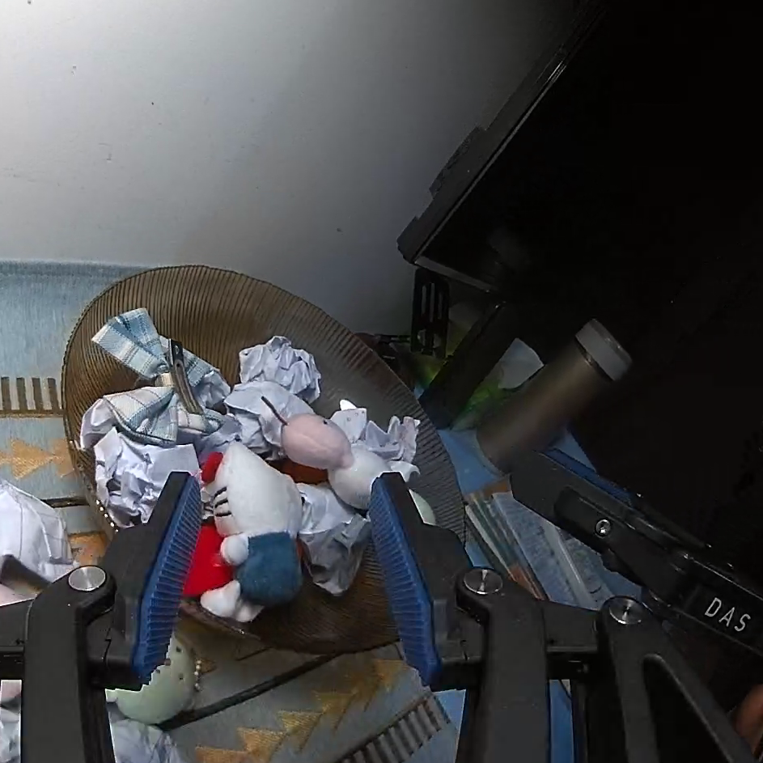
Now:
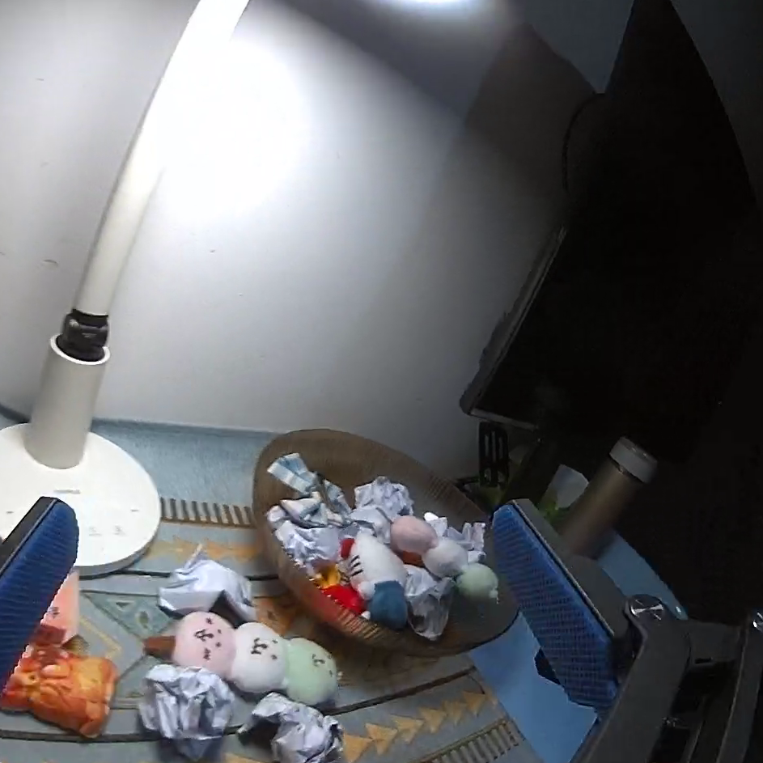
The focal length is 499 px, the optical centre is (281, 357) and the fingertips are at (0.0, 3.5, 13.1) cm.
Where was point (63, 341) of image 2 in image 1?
out of view
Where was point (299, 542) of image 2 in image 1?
[129, 469]
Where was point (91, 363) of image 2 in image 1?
out of view
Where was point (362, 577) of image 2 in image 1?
[230, 523]
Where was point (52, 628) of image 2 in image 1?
out of view
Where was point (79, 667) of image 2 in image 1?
out of view
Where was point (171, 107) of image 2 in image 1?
out of view
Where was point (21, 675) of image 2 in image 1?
out of view
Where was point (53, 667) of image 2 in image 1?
out of view
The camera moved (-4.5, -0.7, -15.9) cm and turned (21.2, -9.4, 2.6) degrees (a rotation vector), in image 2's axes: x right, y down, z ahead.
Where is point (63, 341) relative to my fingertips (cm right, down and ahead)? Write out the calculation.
Same point in image 1: out of view, so can't triangulate
Depth ≈ 33.9 cm
Right of the camera ≈ -15.8 cm
Down from the camera ≈ -1.2 cm
Offset = (right, down, depth) - fingertips = (-15.8, -1.2, 33.9) - (0.0, 3.5, 13.1) = (-15.8, -4.7, 20.8) cm
Between the fingers? no
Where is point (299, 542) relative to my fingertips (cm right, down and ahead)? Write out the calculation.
Same point in image 1: (129, 469)
Lens distortion: small
With the camera's turn undone = (129, 469) rotated by (-21.2, 9.4, -2.6) degrees = (208, 689)
Parallax in y = 689 - 542 = 147 px
Pixels from centre = 689 - 357 = 332 px
Depth = (focal length × move down - pixels from centre × move ahead) / parallax = (499 × (-0.7) - 332 × (-15.9)) / 147 = (-349.3 - (-5278.8)) / 147 = 4929.5 / 147 = 33.5 cm
Right of the camera ≈ 1.3 cm
Down from the camera ≈ 13.0 cm
Offset = (right, down, depth) - fingertips = (1.3, 13.0, 33.5) - (0.0, 3.5, 13.1) = (1.3, 9.5, 20.4) cm
Between the fingers? no
